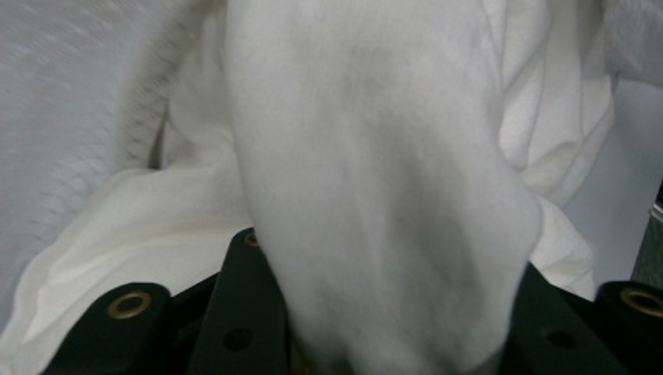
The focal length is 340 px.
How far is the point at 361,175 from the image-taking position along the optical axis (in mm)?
63

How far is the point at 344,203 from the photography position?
2.50 inches

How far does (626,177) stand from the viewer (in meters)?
0.224

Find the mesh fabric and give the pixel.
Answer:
(63, 117)

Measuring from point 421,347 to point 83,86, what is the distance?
0.636ft

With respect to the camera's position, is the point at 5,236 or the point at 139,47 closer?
the point at 5,236

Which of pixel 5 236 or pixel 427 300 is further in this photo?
pixel 5 236

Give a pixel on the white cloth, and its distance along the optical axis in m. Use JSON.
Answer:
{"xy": [376, 194], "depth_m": 0.063}

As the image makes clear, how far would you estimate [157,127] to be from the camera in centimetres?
17.0

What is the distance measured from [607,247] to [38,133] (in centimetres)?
31.0

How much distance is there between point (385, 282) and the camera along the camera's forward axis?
6.2 cm

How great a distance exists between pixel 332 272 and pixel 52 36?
20.5 centimetres

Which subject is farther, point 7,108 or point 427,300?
point 7,108

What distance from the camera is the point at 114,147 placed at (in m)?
0.162

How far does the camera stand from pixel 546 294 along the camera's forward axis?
63 mm

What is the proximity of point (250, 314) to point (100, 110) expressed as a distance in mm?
157

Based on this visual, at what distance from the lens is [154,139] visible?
16.8 centimetres

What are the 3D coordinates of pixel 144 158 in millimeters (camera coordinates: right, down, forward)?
(-91, -14, 164)

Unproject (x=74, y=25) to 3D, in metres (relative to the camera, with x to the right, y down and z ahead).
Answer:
(-0.137, -0.086, 0.179)
